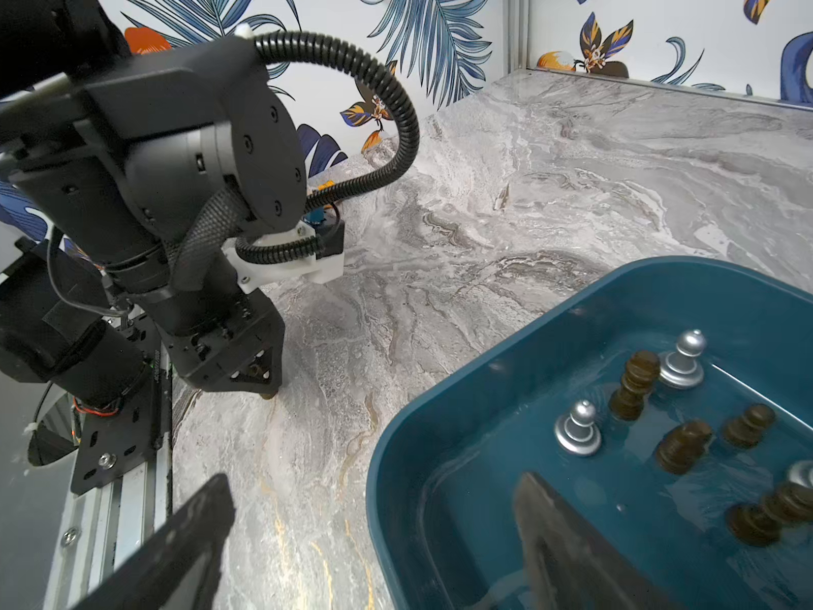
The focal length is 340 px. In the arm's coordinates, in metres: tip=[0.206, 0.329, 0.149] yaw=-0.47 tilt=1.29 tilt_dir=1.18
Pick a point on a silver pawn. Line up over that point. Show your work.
Silver pawn: at (576, 430)
Going straight down, the gripper lands at: (436, 585)
Gap right in the image ≈ 0.094 m
Gap up in the image ≈ 0.067 m
Image right, in the arm's axes = (cos(yaw), sin(yaw)) = (cos(-0.47), sin(-0.47)) = (0.892, -0.453)
Image up, in the arm's axes = (-sin(yaw), cos(yaw)) = (0.453, 0.892)
Move = gap right × image right + gap up × image up = 0.094 × (0.892, -0.453) + 0.067 × (0.453, 0.892) = (0.114, 0.017) m
New position = tip + move = (0.206, 0.329) + (0.114, 0.017) = (0.320, 0.346) m
Distance to move = √(0.114² + 0.017²) = 0.115 m
Lined up before moving (within 0.02 m)? 0.115 ≥ 0.02, so no
